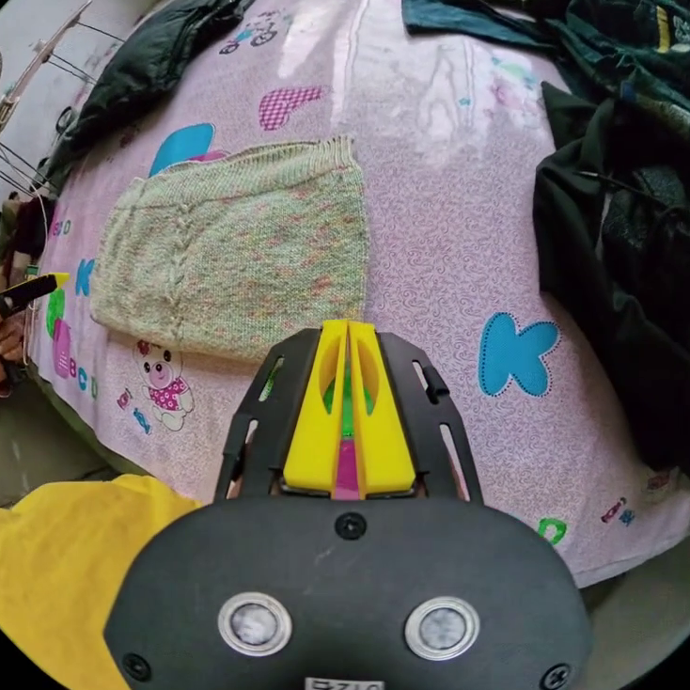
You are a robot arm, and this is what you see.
camera to pixel (484, 346) distance pls
Reply in plain English.
Answer:
That's 0.226 metres.
Pixel (468, 317) — depth? Reply in plain English.
Answer:
About 0.227 metres.
Between pixel (176, 176) and pixel (518, 129), what's closest to the camera? Reply in plain English.
Answer:
Pixel (518, 129), it seems.
Depth estimate for pixel (365, 272), please. Reply in plain English.
Answer:
That's 0.214 metres.
How far would I have to move to get from pixel (484, 346) to pixel (329, 295) in a straight line? Reply in plain English.
Answer:
Roughly 0.149 metres.
How far from the camera would you say pixel (431, 312) is? Reply in plain English.
Answer:
The depth is 0.234 metres.
